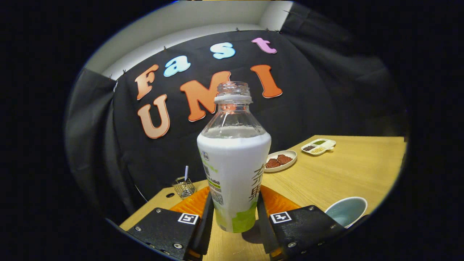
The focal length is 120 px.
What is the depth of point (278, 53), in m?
0.718
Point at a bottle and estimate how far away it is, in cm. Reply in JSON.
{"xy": [234, 139], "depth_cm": 7.5}
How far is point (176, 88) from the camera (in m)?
0.645
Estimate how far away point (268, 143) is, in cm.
8.4
